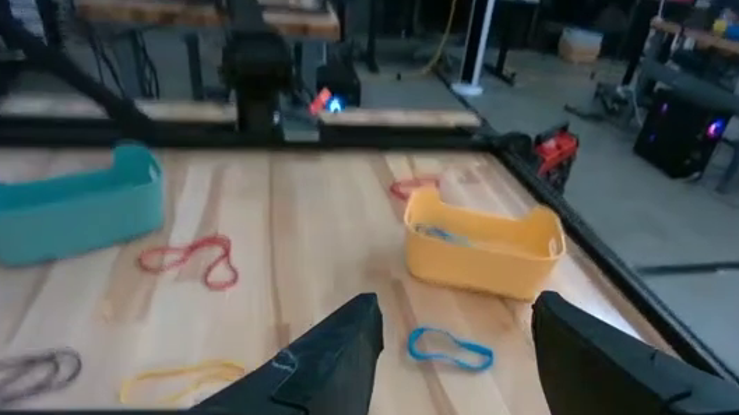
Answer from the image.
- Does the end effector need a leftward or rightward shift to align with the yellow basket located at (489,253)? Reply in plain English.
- With respect to the fingers, the yellow basket located at (489,253) is located on the right.
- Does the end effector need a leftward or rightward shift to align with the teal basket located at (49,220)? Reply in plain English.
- With respect to the fingers, the teal basket located at (49,220) is located on the left.
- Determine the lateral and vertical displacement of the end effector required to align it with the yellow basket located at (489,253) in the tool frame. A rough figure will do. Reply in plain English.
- To center the yellow basket located at (489,253) on the tool axis, the gripper moves 5 cm right and 10 cm down.
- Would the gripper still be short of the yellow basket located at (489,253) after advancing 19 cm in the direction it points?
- yes
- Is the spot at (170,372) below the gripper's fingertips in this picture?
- Yes.
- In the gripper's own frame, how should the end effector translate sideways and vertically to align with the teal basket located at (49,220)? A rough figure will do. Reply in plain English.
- The sideways and vertical offset from the gripper's axis to the teal basket located at (49,220) is 33 cm left and 7 cm down.
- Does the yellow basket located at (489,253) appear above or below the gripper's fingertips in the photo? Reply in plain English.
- The yellow basket located at (489,253) appears above the gripper's fingertips in the photo.
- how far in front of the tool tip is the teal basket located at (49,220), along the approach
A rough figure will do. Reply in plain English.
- For the fingertips to be even with the teal basket located at (49,220), the arm must advance 27 cm.
